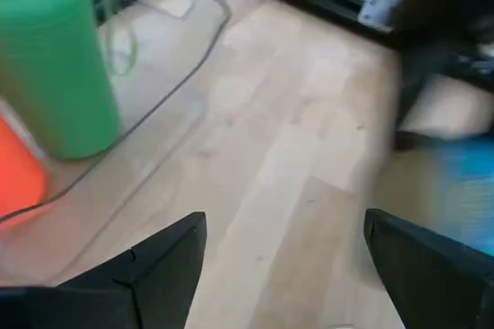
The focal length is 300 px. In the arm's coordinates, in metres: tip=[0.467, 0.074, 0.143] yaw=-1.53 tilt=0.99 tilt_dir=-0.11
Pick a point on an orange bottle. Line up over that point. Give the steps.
Orange bottle: pixel (4, 175)
Where the gripper would land: (230, 302)
Gap right in the picture ≈ -0.156 m
Gap up in the picture ≈ 0.057 m
Picture right, in the arm's axes = (cos(yaw), sin(yaw)) = (cos(-1.53), sin(-1.53)) = (0.041, -0.999)
Picture up, in the arm's axes = (-sin(yaw), cos(yaw)) = (0.999, 0.041)
Move = gap right × picture right + gap up × picture up = -0.156 × (0.041, -0.999) + 0.057 × (0.999, 0.041) = (0.051, 0.158) m
Target = tip + move = (0.467, 0.074) + (0.051, 0.158) = (0.518, 0.232) m
Distance to move = √(0.051² + 0.158²) = 0.166 m
Lined up already (within 0.02 m)? 0.166 ≥ 0.02, so no
